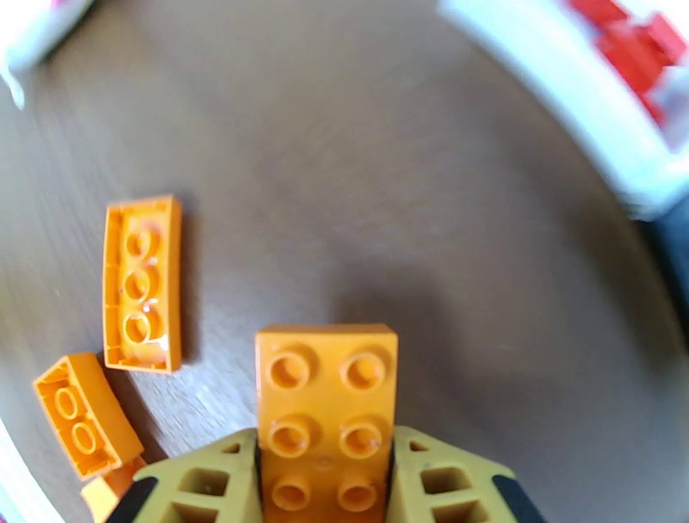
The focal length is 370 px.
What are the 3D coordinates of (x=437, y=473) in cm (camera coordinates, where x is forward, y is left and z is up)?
(7.0, -2.4, -4.8)

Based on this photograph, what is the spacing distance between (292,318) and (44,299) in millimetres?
132

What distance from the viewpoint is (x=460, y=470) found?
0.065 m

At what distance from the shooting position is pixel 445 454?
0.234ft

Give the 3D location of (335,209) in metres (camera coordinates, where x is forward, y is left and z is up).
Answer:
(0.133, -0.001, 0.021)

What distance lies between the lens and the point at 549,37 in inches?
3.71

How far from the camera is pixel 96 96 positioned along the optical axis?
0.483 feet

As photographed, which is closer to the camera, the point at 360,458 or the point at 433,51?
the point at 360,458

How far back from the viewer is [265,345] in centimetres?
7.6

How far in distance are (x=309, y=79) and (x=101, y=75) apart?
0.126 m

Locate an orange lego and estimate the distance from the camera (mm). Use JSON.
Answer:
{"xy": [326, 391], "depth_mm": 75}

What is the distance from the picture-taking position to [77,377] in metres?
0.108

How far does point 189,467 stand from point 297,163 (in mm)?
111

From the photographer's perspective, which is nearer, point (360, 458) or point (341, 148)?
point (360, 458)

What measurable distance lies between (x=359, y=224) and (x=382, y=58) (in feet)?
0.256

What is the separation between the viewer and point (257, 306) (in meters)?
0.130

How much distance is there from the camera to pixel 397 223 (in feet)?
0.429

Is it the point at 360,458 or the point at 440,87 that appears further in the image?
the point at 440,87
